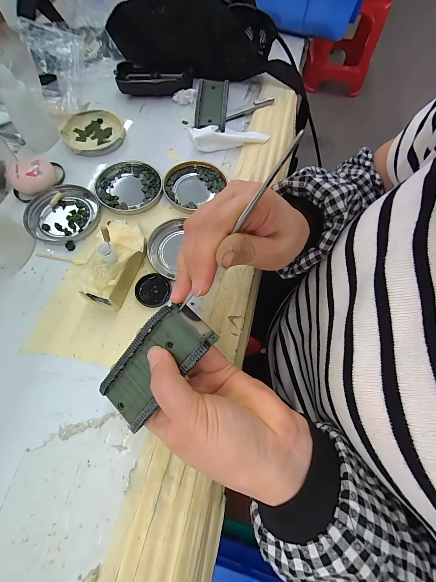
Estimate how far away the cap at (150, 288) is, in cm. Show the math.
Endpoints: (134, 290), (171, 290)
True span ≈ 3.8 cm
Span in the image = 171 - 134 = 37 px
Focal length ≈ 250 px
Depth = focal length * true span / span in the image = 250 * 3.8 / 37 = 25.7 cm
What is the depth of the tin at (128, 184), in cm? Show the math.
Endpoints: (94, 187), (162, 187)
True span ≈ 8.4 cm
Span in the image = 162 - 94 = 68 px
Depth = focal length * true span / span in the image = 250 * 8.4 / 68 = 30.9 cm
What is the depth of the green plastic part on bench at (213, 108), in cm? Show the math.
Endpoints: (227, 80), (222, 132)
True span ≈ 7.6 cm
Span in the image = sqrt((227 - 222)^2 + (132 - 80)^2) = 52 px
Depth = focal length * true span / span in the image = 250 * 7.6 / 52 = 36.5 cm
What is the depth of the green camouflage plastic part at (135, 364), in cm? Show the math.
Endpoints: (196, 314), (115, 408)
True span ≈ 9.0 cm
Span in the image = sqrt((196 - 115)^2 + (408 - 314)^2) = 124 px
Depth = focal length * true span / span in the image = 250 * 9.0 / 124 = 18.1 cm
